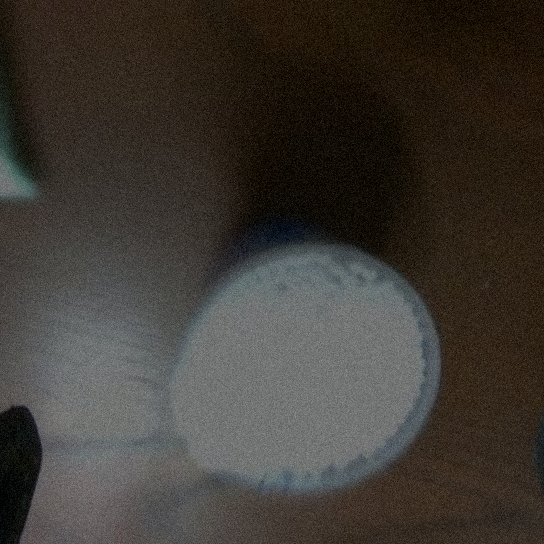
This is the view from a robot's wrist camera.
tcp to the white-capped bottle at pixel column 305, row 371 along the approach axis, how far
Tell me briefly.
The white-capped bottle at pixel column 305, row 371 is 2.0 inches ahead.

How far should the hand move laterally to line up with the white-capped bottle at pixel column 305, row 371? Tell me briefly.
Best guess: 0.3 inches to the right.

